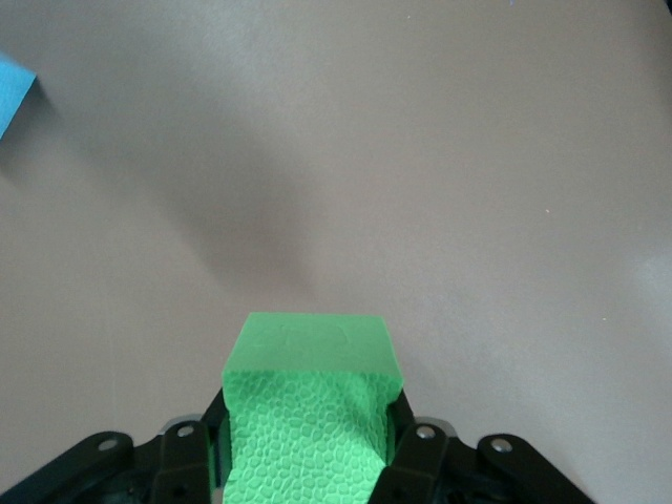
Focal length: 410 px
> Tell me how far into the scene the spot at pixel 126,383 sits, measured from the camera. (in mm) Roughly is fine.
319 millimeters
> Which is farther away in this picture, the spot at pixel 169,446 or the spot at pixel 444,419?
the spot at pixel 444,419
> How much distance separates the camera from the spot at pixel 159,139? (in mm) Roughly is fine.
286 millimeters
